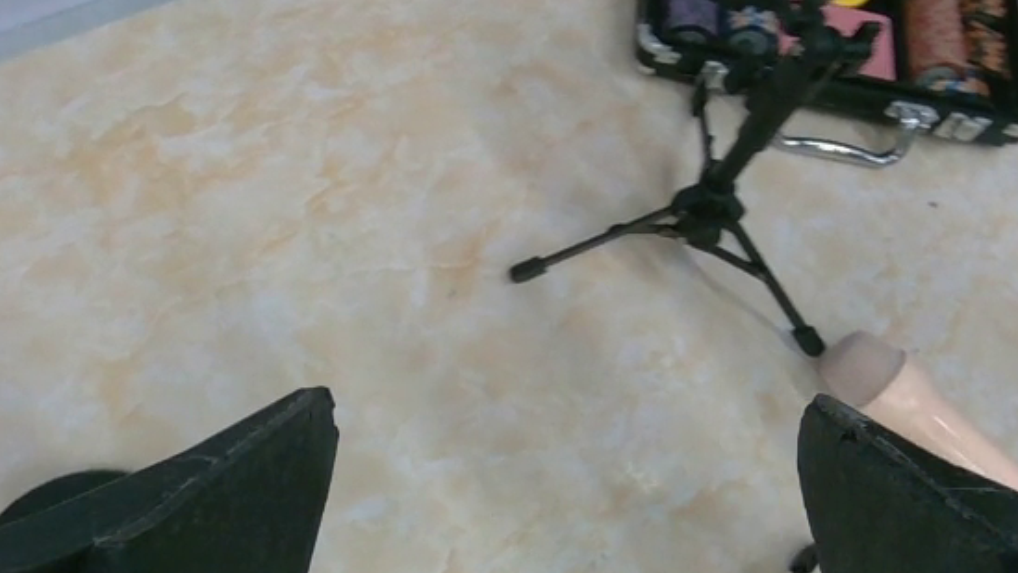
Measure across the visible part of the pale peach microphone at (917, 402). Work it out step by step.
Real span: about 12.5 cm
Endpoints: (828, 349), (1010, 458)
Span in pixels = sqrt((1010 - 828)^2 + (458 - 349)^2) = 212 px
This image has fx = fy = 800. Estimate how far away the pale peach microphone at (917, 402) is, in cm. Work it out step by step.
Distance from the camera = focal length * real span / span in pixels = 800 * 12.5 / 212 = 47.2 cm
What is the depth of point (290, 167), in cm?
48.8
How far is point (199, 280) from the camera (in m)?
0.452
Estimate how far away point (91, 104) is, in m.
0.478
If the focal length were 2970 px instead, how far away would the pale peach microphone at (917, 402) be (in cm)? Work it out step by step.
Distance from the camera = focal length * real span / span in pixels = 2970 * 12.5 / 212 = 175.1 cm
